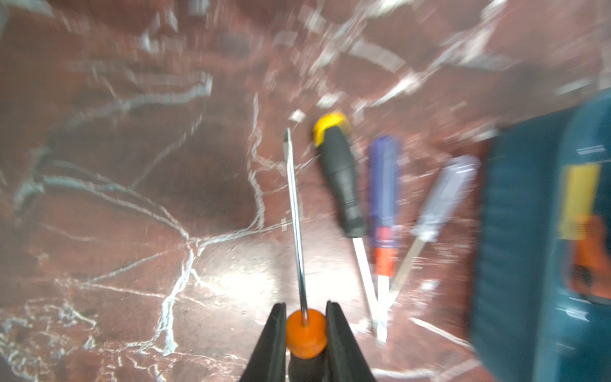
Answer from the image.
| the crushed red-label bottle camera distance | not in this picture |
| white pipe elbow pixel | no white pipe elbow in view |
| real distance point [94, 149] to point [265, 151] | 4.4 inches |
| the blue screwdriver at [383, 191]–point [435, 114] distance | 3.3 inches |
| depth at the yellow cap | 5.8 inches |
| point [242, 265] z distance from camera | 6.4 inches |
